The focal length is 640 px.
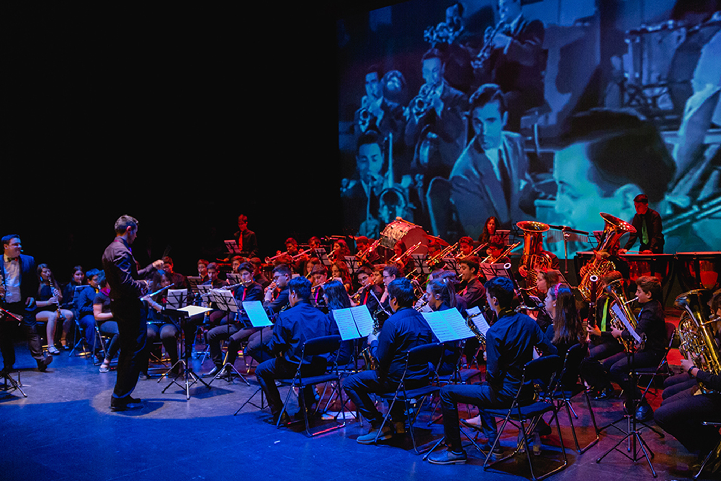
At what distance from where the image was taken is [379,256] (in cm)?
1184

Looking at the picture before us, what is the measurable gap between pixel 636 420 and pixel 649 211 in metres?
4.94

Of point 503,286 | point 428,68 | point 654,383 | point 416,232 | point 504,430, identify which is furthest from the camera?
point 428,68

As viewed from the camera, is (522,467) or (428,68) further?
(428,68)

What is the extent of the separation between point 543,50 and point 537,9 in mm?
788

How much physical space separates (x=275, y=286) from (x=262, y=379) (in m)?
2.24

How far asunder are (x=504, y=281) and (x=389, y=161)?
384 inches

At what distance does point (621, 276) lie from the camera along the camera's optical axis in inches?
283

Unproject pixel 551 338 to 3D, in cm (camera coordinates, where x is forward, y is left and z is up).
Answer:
(582, -168, -86)

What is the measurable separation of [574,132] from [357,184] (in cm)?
528

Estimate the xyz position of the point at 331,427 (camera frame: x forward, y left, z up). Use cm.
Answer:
(604, 27, -173)

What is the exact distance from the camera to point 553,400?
5340 mm

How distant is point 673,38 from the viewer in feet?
34.2

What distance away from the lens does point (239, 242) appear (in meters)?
13.3

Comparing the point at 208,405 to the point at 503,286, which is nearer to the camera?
the point at 503,286

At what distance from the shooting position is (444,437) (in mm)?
5357

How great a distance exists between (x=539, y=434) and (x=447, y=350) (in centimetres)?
102

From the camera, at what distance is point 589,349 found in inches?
272

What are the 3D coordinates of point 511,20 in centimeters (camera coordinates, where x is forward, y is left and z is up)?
(1234, -289, 423)

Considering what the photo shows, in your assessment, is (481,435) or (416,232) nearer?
(481,435)

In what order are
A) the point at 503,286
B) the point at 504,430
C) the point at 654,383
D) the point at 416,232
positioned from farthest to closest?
the point at 416,232
the point at 654,383
the point at 504,430
the point at 503,286

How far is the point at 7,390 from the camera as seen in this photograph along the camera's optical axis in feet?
24.9

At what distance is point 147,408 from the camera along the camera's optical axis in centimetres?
677
